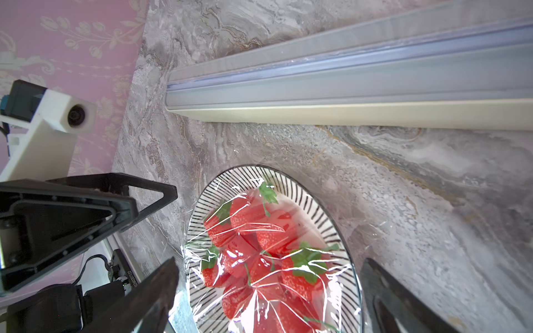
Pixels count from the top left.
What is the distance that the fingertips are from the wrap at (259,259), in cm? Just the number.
8
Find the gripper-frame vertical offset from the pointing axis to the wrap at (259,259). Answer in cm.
down 6
